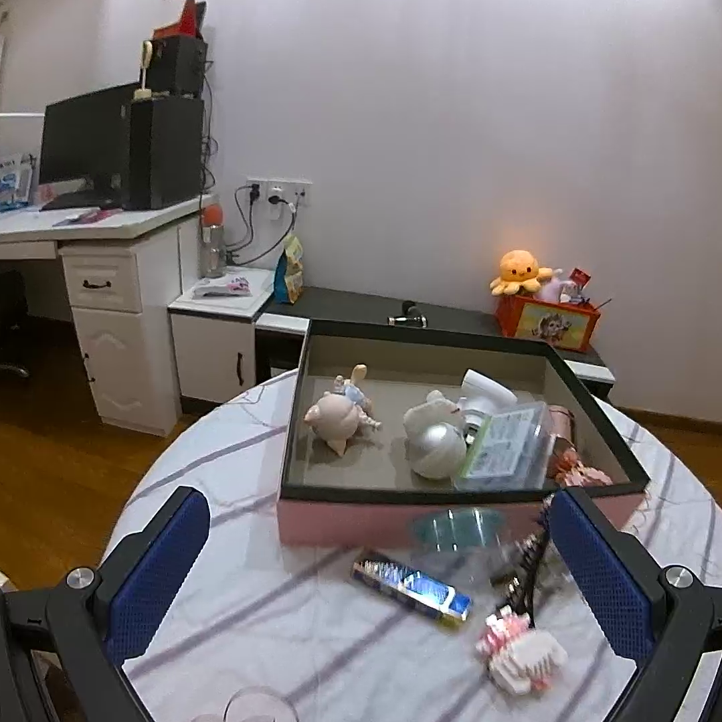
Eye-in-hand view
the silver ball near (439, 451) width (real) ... 4.6 centimetres
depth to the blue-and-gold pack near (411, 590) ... 22.9 centimetres
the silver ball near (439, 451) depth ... 30.1 centimetres
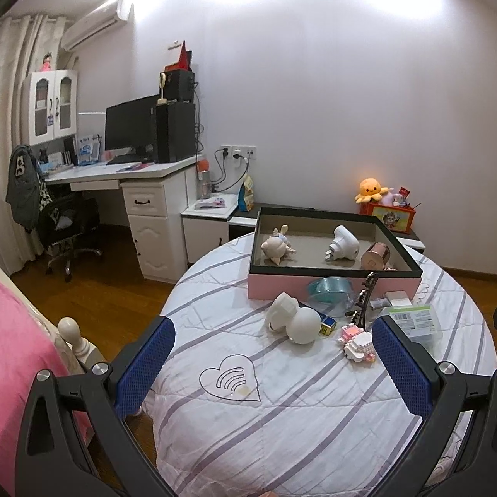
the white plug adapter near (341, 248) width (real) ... 5.5 centimetres
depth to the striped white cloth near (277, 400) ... 21.0 centimetres
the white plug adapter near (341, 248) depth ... 43.3 centimetres
